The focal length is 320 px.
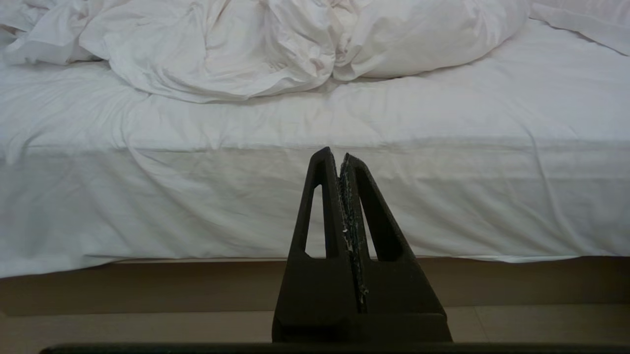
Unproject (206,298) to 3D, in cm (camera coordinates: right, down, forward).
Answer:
(-26.3, 28.7, 77.0)

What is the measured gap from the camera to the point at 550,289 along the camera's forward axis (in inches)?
30.28

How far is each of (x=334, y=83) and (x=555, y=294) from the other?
0.758 metres

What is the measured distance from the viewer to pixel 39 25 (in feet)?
1.824

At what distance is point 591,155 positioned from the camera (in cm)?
44.9

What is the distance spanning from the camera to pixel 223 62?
1.705ft

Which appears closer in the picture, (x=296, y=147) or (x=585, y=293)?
(x=296, y=147)

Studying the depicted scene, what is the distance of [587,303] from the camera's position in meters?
0.798

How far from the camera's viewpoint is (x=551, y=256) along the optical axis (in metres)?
0.549

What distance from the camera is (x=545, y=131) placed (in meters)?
0.449

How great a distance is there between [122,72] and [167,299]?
1.715 feet

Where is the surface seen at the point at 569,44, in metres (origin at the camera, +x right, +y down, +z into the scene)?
(0.585, -0.312, 0.722)

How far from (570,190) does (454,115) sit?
21.0cm

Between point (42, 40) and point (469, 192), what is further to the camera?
point (42, 40)

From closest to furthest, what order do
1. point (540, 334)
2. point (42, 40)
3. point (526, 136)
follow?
point (526, 136)
point (42, 40)
point (540, 334)

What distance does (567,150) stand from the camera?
446 mm

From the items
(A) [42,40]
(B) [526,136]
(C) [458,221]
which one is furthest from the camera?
(A) [42,40]

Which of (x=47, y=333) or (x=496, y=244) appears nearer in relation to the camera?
(x=496, y=244)

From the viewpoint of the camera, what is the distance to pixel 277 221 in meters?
0.511

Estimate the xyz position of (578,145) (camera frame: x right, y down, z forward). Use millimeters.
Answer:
(372, -49, 444)

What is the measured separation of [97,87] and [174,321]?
57.0cm

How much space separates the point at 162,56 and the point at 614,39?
931 millimetres

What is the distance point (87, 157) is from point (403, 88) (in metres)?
0.491
